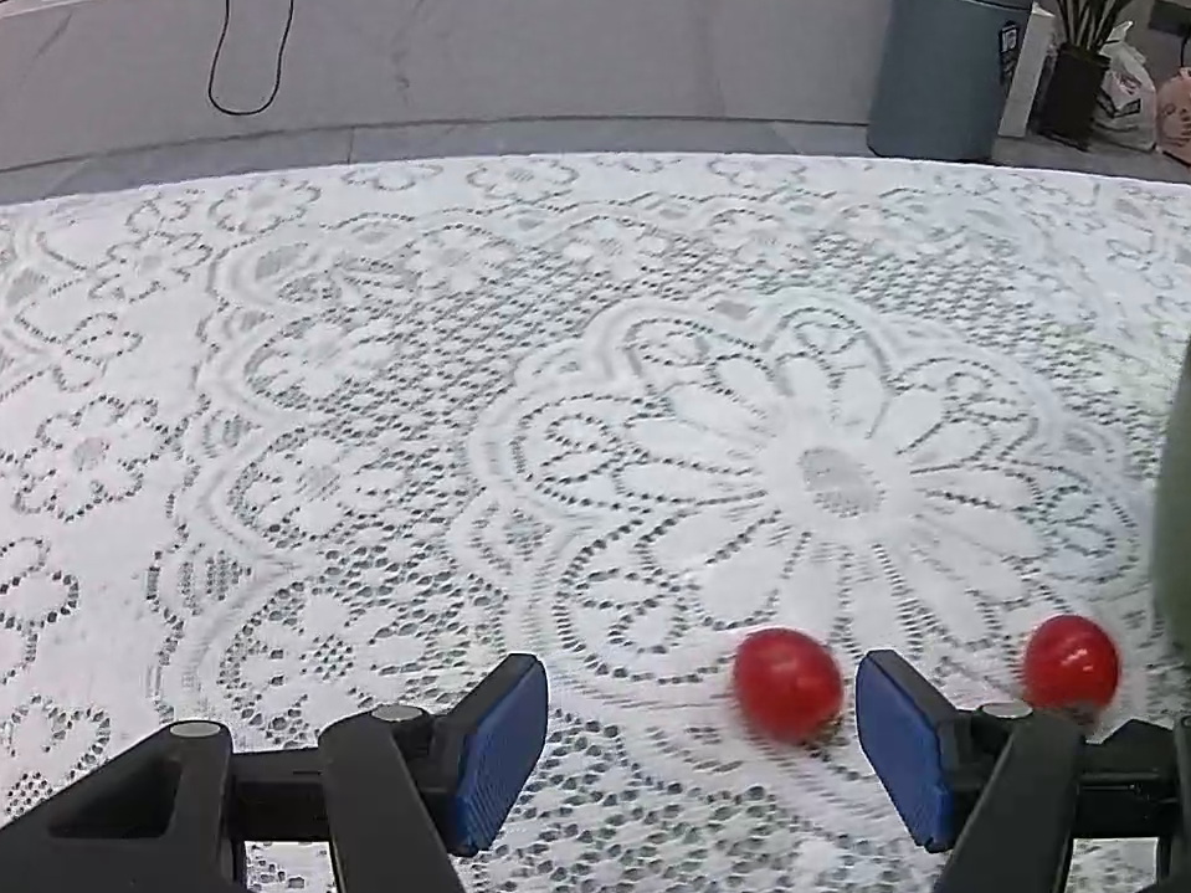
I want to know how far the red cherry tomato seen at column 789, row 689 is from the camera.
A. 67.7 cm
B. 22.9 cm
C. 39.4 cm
B
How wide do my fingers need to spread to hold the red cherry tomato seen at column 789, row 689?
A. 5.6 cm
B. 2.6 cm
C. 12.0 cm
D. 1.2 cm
B
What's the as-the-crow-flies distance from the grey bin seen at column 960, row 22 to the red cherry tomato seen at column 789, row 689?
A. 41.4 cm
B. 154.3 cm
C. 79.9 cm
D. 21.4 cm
B
